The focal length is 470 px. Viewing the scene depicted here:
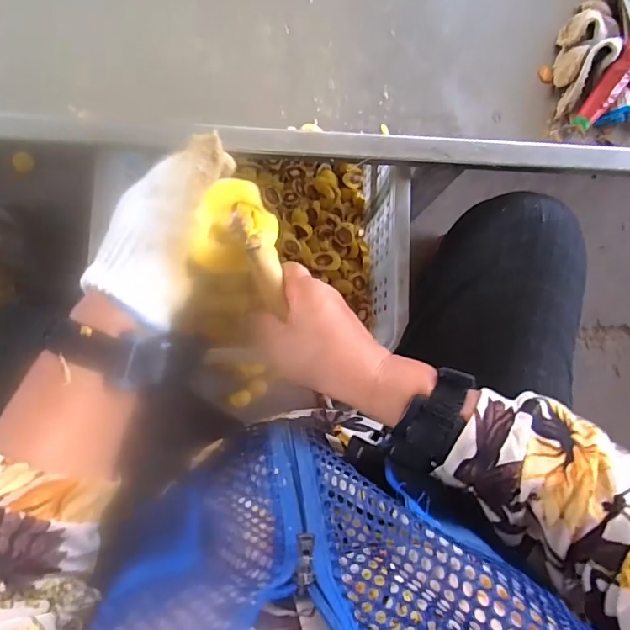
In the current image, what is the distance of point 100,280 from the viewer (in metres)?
0.284

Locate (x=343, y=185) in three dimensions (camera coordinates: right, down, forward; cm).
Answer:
(5.3, -23.5, 84.5)

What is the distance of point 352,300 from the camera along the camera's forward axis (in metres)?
0.743

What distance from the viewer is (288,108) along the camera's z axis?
0.435m

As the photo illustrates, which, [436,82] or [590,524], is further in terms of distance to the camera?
[436,82]

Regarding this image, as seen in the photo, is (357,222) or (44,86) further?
(357,222)

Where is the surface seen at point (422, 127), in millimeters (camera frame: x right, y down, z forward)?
(103, -179, 438)

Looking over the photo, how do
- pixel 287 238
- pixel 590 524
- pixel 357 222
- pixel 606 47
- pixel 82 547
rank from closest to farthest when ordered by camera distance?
pixel 590 524 < pixel 82 547 < pixel 606 47 < pixel 287 238 < pixel 357 222

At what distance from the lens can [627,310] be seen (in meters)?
0.921

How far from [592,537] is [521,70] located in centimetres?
42.8

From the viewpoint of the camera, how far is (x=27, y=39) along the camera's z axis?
0.430m

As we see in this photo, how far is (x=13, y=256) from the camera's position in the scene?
2.533ft

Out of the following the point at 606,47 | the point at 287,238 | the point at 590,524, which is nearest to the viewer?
the point at 590,524

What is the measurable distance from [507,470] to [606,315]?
851 mm

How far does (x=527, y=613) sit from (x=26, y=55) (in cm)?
54.6

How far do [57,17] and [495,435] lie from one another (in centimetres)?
50.2

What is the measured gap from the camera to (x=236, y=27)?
437mm

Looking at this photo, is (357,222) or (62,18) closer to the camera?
(62,18)

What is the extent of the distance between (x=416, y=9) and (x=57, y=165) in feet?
2.356

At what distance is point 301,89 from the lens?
1.431 ft

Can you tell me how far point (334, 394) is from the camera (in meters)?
0.307

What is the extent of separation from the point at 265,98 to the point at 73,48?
0.176 meters

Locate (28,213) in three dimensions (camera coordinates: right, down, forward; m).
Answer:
(-0.513, -0.185, 0.878)
